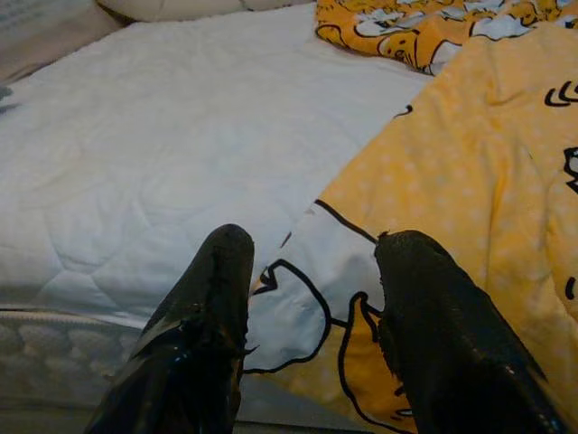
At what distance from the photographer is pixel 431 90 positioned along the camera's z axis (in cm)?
48.7

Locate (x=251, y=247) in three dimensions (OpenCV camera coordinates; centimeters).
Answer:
(-1.1, 1.0, 10.4)

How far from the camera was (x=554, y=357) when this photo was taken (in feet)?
1.023

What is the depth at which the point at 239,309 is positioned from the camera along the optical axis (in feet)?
0.254

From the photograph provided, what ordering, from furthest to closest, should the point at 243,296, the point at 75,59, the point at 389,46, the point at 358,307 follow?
1. the point at 75,59
2. the point at 389,46
3. the point at 358,307
4. the point at 243,296

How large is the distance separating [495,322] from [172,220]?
1.266 feet

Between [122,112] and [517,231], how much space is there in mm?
624

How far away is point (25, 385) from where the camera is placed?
52.6 cm

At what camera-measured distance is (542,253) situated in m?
0.311

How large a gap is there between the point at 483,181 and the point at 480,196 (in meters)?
0.020

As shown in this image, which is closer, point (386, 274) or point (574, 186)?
point (386, 274)

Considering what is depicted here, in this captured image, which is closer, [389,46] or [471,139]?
[471,139]

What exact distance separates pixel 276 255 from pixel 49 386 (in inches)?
17.02

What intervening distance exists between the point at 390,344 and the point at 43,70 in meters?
1.112

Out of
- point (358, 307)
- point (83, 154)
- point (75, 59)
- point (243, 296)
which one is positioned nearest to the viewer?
point (243, 296)

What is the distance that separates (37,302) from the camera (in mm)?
426

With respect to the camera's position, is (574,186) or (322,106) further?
(322,106)

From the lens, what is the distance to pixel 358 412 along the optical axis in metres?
0.367

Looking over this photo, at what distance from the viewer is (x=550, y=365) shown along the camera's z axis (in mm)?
315

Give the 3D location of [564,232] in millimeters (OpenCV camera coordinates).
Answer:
(240, 17, 316)

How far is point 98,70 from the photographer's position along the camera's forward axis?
85.8cm

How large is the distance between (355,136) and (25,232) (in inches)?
16.71

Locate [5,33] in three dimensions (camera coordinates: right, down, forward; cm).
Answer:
(-70.5, -44.4, 89.4)
